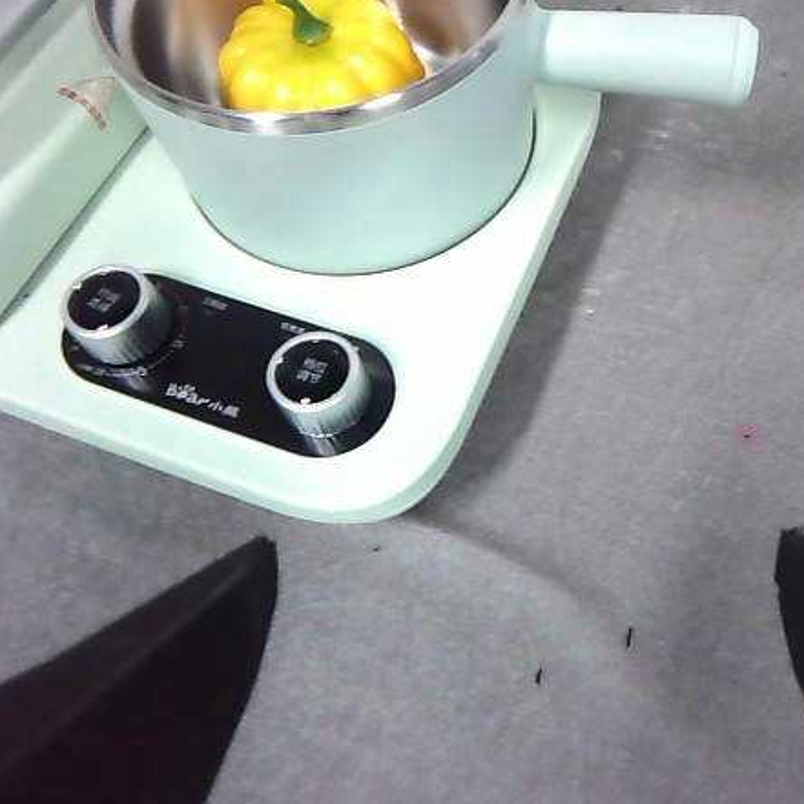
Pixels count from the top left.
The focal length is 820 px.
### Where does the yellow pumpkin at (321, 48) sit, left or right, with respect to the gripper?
left

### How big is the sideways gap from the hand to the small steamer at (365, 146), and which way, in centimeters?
left 5.3 cm

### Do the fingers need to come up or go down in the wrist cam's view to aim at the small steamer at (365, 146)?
up

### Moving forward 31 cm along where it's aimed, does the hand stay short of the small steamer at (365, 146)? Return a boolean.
false

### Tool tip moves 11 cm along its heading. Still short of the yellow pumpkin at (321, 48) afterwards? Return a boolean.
true

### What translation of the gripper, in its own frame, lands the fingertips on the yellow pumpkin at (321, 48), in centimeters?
left 7.9 cm, up 7.0 cm, forward 24.0 cm

